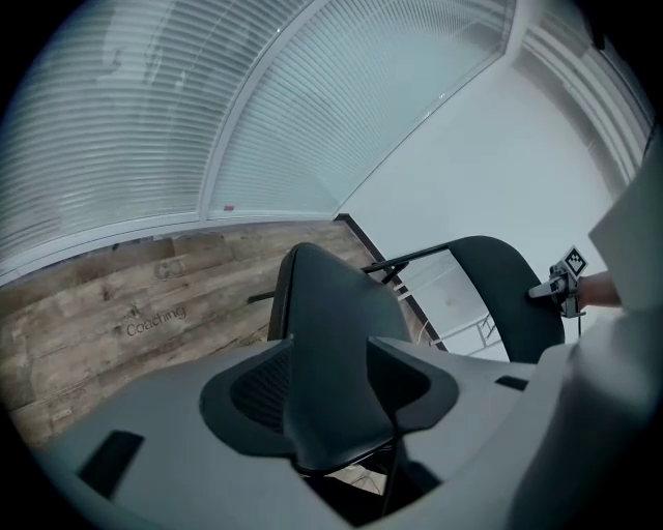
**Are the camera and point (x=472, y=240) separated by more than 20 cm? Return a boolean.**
true

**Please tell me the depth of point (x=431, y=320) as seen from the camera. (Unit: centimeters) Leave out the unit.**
148.9

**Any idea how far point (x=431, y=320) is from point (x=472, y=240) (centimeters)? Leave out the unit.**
144.9

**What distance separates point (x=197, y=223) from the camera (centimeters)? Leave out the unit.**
56.0

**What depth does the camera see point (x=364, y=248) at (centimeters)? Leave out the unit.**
166.1

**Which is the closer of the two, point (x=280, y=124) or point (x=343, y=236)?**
point (x=280, y=124)

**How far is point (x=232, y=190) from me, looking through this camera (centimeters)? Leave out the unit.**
58.7

